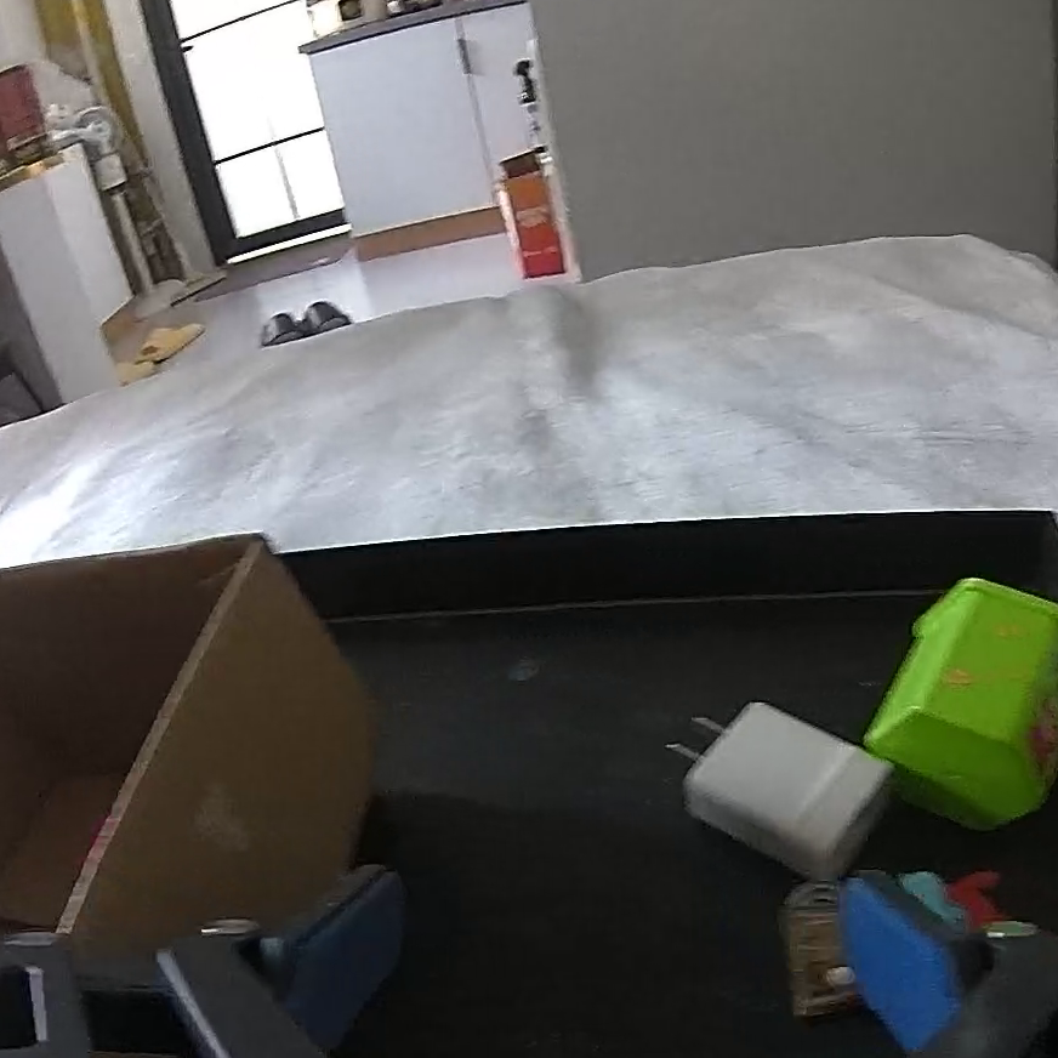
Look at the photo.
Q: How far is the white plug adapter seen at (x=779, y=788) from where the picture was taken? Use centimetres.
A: Close to 22.4 cm.
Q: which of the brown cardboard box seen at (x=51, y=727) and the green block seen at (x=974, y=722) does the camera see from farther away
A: The brown cardboard box is farther.
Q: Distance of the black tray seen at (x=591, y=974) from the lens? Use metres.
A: Close to 0.212 m.
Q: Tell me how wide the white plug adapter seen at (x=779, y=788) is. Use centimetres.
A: Just about 4.7 cm.
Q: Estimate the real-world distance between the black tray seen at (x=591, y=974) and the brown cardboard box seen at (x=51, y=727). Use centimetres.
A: 20.1 cm or so.
